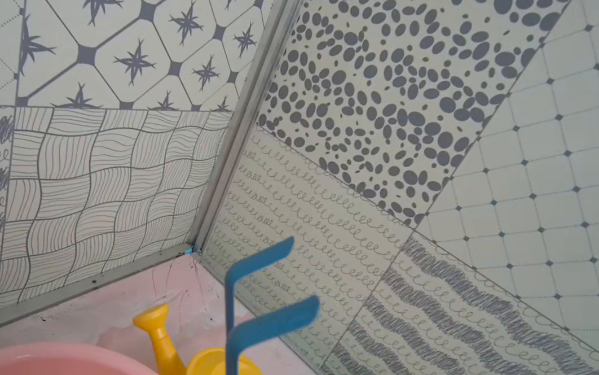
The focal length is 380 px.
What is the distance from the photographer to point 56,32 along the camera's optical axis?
346 millimetres

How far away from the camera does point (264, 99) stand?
27.13 inches

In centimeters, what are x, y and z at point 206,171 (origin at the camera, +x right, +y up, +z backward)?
(-18.2, 2.8, -70.8)

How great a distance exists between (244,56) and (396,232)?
1.165ft

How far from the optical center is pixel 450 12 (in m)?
0.547

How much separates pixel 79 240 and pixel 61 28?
10.98 inches

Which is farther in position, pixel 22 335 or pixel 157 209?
pixel 157 209

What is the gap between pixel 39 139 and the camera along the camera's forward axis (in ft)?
1.244

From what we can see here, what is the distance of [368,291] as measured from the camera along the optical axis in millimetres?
641

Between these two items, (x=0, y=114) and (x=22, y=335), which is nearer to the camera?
(x=0, y=114)

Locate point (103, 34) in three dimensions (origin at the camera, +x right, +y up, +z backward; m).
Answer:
(-0.213, 0.155, -0.392)

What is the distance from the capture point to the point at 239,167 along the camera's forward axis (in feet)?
2.401

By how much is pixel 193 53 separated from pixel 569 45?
1.462 feet

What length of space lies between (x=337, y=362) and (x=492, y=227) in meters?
0.334

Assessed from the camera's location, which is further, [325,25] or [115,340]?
[325,25]

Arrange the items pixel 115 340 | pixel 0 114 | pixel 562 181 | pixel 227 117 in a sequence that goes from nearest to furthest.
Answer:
pixel 0 114 → pixel 115 340 → pixel 562 181 → pixel 227 117

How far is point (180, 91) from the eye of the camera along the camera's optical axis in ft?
1.763

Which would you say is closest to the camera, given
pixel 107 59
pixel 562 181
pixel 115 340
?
pixel 107 59

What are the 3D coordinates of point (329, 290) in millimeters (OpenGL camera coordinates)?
(47, -169, -674)

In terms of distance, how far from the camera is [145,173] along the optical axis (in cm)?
55.8

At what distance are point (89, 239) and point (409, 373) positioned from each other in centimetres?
53.9

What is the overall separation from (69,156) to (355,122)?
41.3cm

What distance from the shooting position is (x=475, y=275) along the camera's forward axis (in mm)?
568
